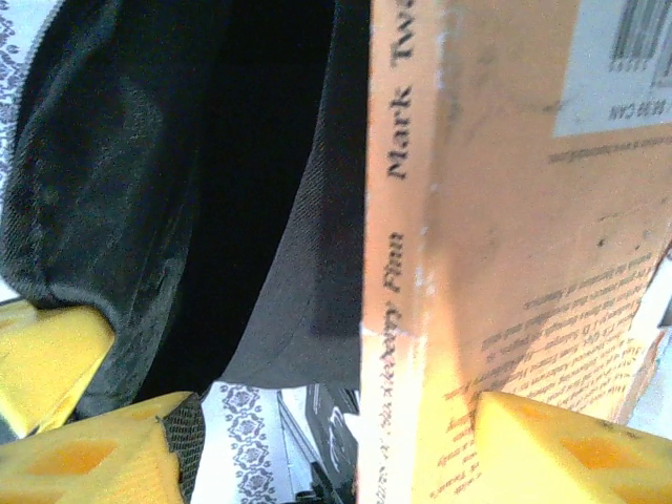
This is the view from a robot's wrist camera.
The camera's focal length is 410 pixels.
The spot at (x=109, y=396) lies at roughly 5.9 inches from the camera.
Along the camera's viewing axis, the spot at (x=232, y=425) is 30.8 inches out.
From the viewpoint of this photo, the orange paperback seen at (x=494, y=210) is 2.8 inches away.
Ranking the spot at (x=122, y=364) and the spot at (x=473, y=35) by depth, the farther comes out as the spot at (x=122, y=364).
Comparing the spot at (x=127, y=357) with the spot at (x=164, y=462), the nearer to the camera is the spot at (x=164, y=462).
From the viewpoint of this photo, the spot at (x=74, y=448) is 2.8 inches away.
The estimated distance from the orange paperback seen at (x=494, y=210) to the spot at (x=74, y=448) is 3.3 inches.
The spot at (x=473, y=35) lies at a distance from the spot at (x=122, y=364) of about 5.9 inches.
